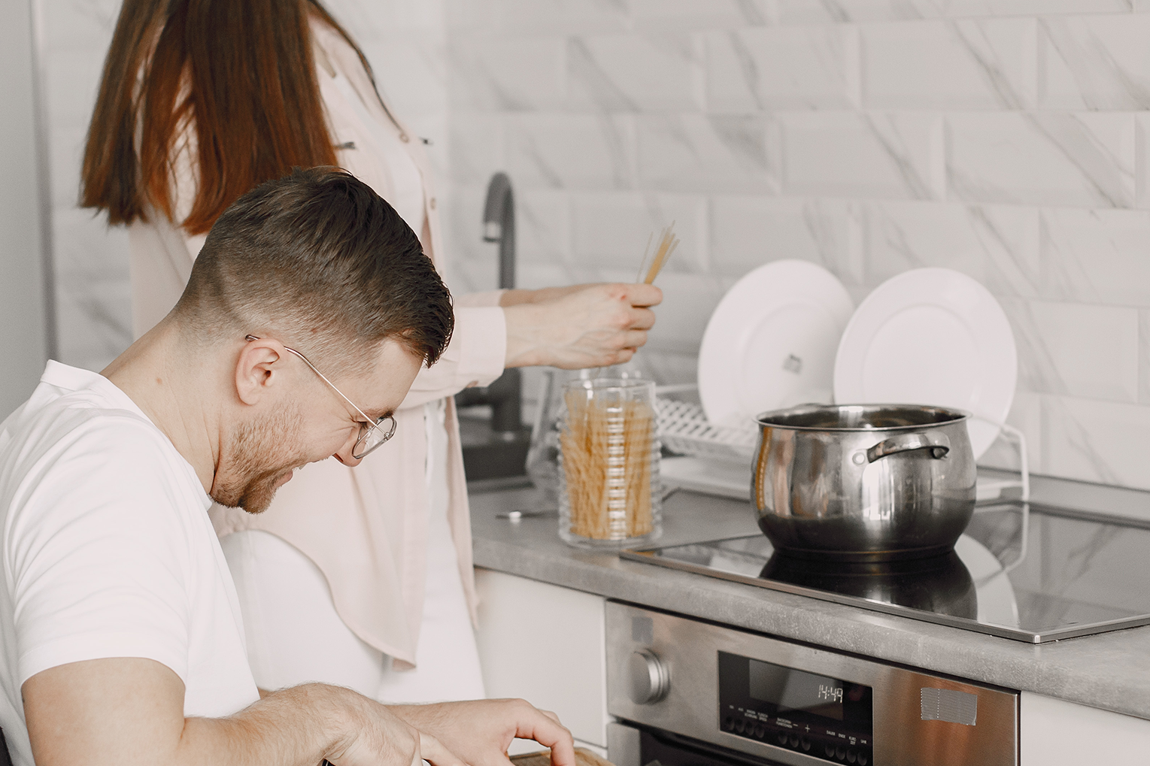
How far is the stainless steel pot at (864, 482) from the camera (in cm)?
210.7
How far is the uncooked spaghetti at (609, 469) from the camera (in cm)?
237.1
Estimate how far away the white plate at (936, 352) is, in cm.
250.6
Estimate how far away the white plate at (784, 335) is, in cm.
269.3
